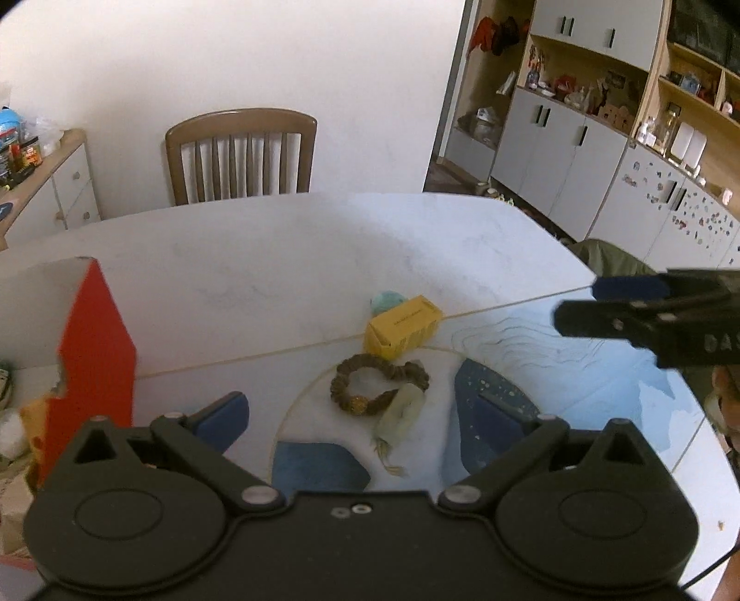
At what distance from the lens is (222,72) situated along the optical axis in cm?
77.0

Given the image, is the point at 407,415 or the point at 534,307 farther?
the point at 534,307

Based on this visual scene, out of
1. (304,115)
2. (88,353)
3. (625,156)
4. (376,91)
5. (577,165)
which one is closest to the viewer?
(88,353)

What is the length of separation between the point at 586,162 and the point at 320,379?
6.966 feet

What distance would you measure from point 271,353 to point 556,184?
7.282 ft

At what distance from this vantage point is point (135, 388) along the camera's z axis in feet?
0.792

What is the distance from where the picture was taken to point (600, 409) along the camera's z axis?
28.8cm

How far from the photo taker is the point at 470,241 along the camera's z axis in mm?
480

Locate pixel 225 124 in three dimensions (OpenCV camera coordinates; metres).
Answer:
(-0.389, -0.529, 0.805)

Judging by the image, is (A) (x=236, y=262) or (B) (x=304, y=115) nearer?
(A) (x=236, y=262)

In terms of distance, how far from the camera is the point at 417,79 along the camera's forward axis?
1017 millimetres

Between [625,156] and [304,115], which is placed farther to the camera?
[625,156]

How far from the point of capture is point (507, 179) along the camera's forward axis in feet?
7.404

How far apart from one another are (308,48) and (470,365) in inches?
40.67

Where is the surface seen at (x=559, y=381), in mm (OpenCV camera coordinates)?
(200, 69, 312)

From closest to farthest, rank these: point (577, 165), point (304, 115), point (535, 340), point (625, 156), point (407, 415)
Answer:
1. point (407, 415)
2. point (535, 340)
3. point (304, 115)
4. point (625, 156)
5. point (577, 165)

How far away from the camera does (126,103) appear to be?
2.273ft

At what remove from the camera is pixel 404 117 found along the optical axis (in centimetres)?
111.4

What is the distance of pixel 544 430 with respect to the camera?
0.079m

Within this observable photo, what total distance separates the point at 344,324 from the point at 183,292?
0.572ft

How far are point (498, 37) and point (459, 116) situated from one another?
84.3cm

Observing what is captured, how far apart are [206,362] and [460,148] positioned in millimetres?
2899

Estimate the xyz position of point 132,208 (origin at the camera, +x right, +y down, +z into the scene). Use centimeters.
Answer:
(-78.0, -35.5, 92.9)
